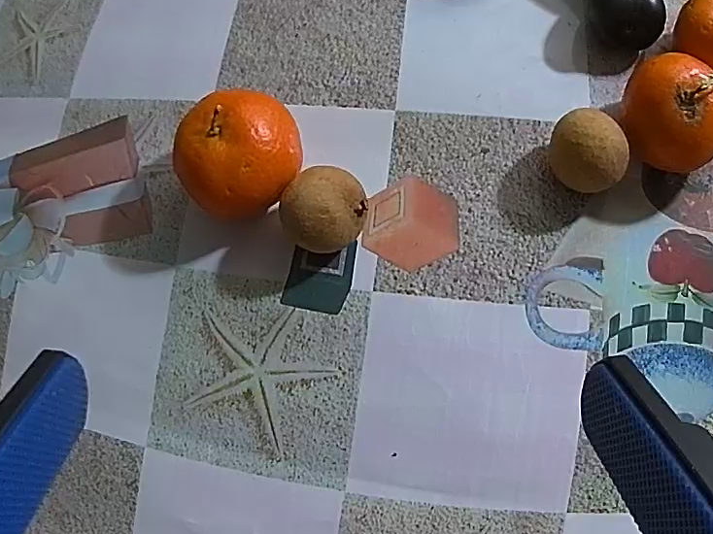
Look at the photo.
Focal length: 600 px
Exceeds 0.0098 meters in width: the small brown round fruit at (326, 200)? yes
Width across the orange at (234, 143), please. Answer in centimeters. Looks like 3.9 centimeters.
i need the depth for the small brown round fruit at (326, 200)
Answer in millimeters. Estimated at 166 millimeters.
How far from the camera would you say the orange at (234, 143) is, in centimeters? It's roughly 16.8 centimeters from the lens.
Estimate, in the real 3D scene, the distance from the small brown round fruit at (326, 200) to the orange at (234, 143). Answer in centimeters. Best guess: 3.1 centimeters.
